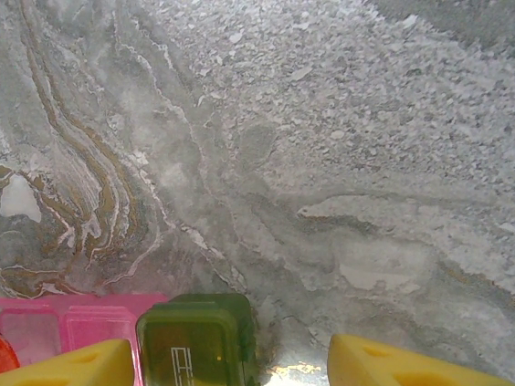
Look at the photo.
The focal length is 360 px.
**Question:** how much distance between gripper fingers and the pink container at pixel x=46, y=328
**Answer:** The straight-line distance between the gripper tips and the pink container is 2.4 inches.

